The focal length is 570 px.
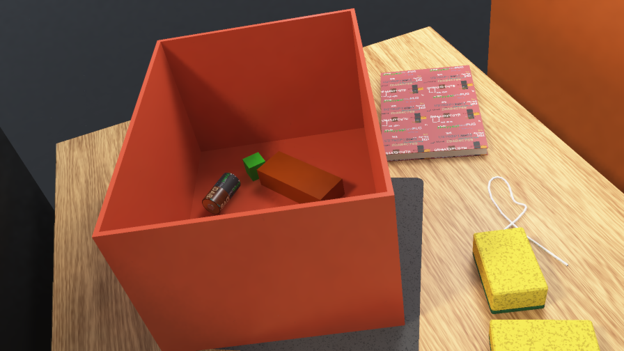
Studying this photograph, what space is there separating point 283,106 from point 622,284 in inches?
21.71

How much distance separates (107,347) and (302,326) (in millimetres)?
259

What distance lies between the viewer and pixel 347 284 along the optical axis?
633 mm

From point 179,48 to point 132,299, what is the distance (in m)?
0.405

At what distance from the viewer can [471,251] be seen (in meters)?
0.757

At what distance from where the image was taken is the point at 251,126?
97.1 centimetres

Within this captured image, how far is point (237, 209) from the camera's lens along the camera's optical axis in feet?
2.886

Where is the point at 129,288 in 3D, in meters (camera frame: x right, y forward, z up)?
(-0.199, 0.622, -0.123)

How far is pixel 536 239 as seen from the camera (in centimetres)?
75.4

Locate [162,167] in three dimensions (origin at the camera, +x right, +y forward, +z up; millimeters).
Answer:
(-206, 789, 11)

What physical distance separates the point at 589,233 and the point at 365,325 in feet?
1.056

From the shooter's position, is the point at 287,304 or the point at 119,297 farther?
the point at 119,297

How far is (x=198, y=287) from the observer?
0.626 meters

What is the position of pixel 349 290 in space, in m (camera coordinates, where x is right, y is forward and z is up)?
(0.042, 0.640, -0.129)

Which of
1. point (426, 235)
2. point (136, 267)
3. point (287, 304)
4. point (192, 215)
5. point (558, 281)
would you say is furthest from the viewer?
point (192, 215)

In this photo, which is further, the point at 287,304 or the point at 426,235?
the point at 426,235

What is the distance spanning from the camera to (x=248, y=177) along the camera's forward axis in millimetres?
933

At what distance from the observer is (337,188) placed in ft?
2.779

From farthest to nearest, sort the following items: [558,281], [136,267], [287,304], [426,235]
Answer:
[426,235] > [558,281] > [287,304] > [136,267]

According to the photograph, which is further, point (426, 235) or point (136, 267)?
point (426, 235)

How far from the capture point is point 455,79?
1026 millimetres

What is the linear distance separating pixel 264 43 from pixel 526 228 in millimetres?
463

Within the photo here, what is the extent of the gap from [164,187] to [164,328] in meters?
0.198
